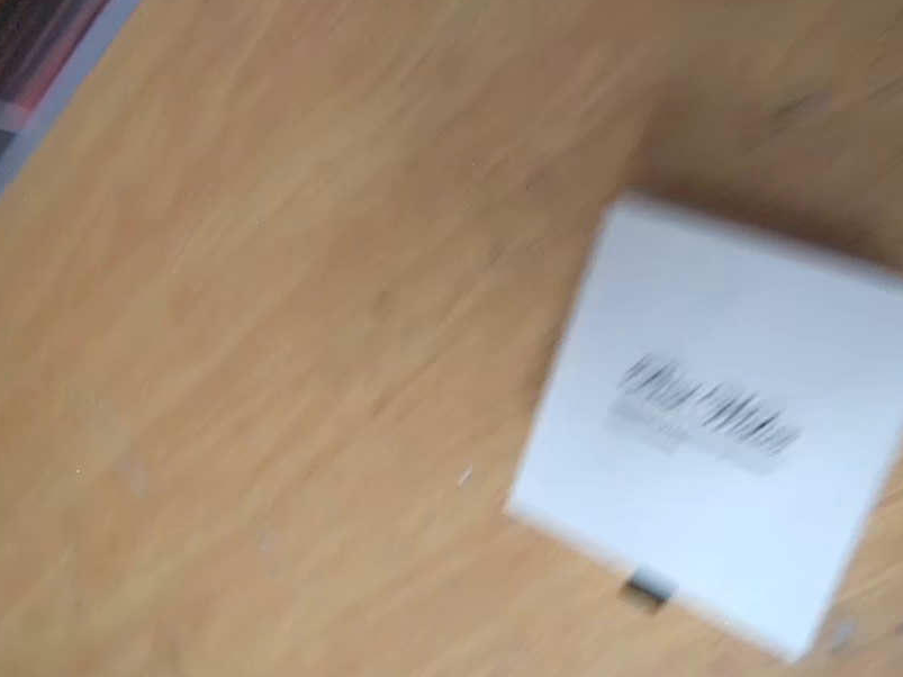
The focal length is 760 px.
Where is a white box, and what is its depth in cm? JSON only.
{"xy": [747, 358], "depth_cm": 17.3}
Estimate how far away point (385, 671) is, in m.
0.266
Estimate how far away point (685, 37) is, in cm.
21.6
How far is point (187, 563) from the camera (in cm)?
31.5
